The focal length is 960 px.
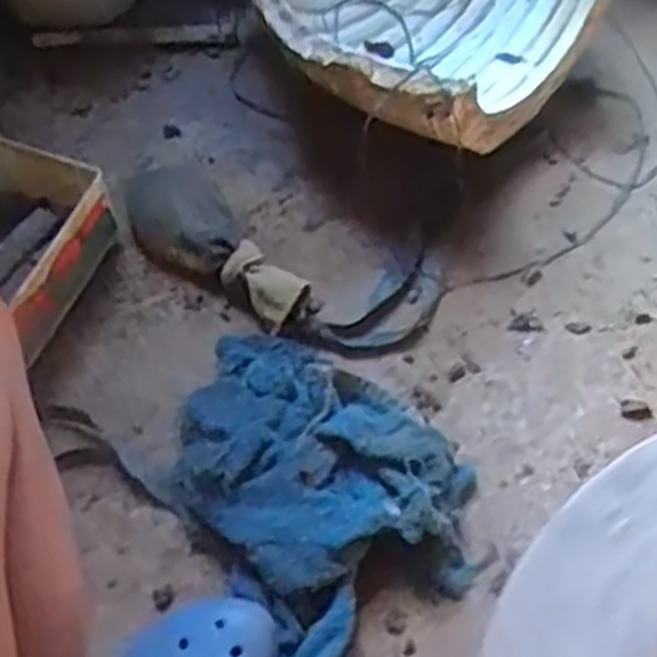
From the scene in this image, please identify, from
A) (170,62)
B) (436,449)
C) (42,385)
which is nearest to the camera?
(436,449)

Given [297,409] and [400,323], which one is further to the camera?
[400,323]

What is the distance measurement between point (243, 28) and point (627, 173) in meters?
0.433

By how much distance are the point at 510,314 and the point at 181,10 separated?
0.486 m

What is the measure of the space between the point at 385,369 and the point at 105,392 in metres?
0.241

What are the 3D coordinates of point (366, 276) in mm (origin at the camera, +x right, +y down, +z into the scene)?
(35, -48, 878)

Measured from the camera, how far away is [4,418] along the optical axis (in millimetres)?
430

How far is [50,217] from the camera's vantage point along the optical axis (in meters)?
0.866

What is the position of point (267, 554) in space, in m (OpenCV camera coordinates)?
(-0.045, 0.166, 0.722)

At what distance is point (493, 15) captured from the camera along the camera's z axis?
38.80 inches

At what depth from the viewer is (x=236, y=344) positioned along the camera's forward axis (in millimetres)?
848

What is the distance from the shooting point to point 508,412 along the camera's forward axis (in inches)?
32.79

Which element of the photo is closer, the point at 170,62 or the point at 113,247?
the point at 113,247

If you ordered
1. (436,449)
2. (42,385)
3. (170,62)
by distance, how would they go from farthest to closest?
1. (170,62)
2. (42,385)
3. (436,449)

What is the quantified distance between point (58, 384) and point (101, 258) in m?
0.117

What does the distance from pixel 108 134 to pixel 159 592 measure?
0.466 metres

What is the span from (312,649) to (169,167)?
0.475 meters

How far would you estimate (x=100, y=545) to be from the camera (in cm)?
78.8

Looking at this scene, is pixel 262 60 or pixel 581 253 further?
pixel 262 60

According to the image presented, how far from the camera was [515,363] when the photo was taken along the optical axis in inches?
33.53

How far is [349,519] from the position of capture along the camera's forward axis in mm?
733

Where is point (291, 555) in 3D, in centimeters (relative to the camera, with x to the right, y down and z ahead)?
(-2.6, 16.6, 71.4)

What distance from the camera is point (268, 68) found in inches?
39.93
